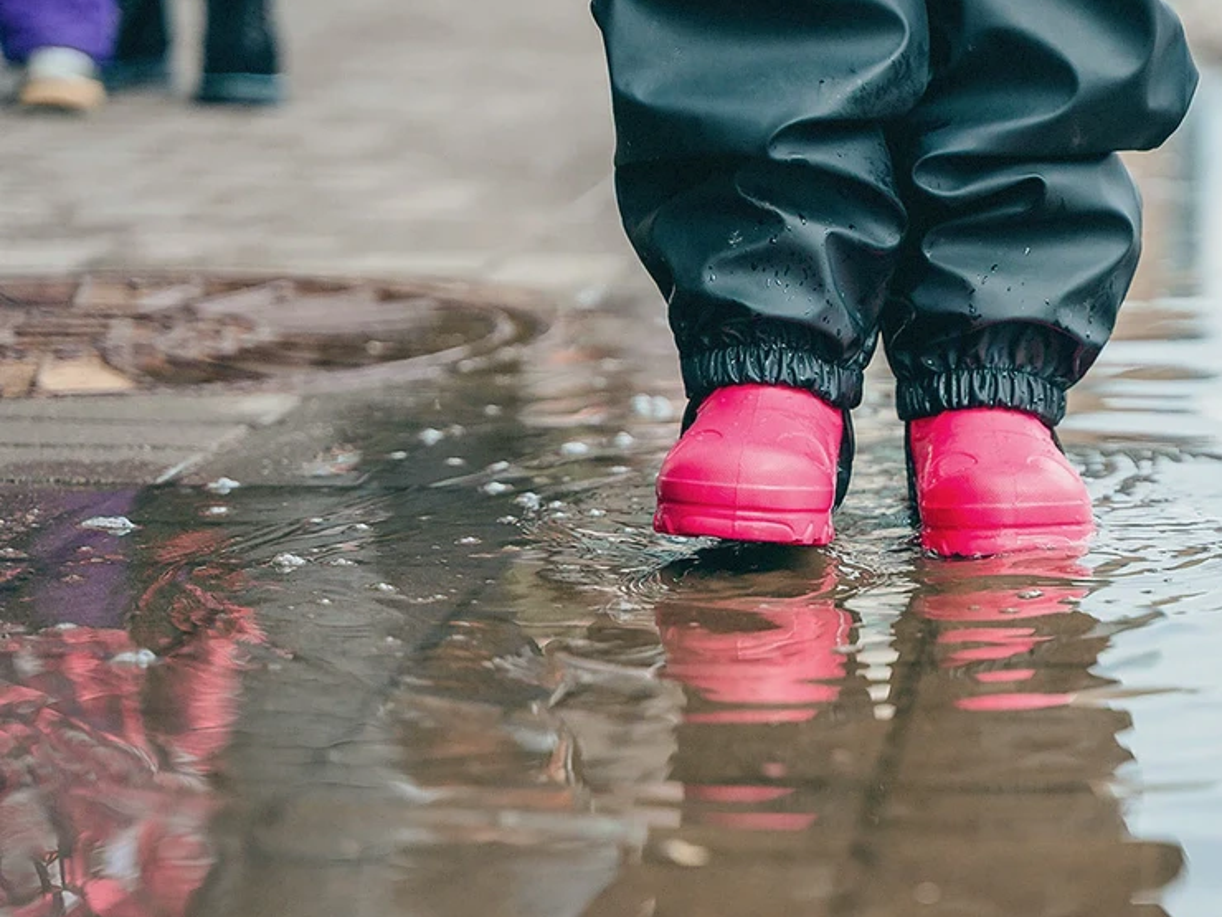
Tip to tip, the elastic pants cuff at (x=770, y=374) measures about 0.08 m.
The elastic pants cuff at (x=770, y=374) and the pink boot sole at (x=745, y=524) are 0.09 m apart.
The picture puts the elastic pants cuff at (x=770, y=374) at a depth of 1.44 m.
The width of the pink rubber boot at (x=753, y=470) is 0.07 m.
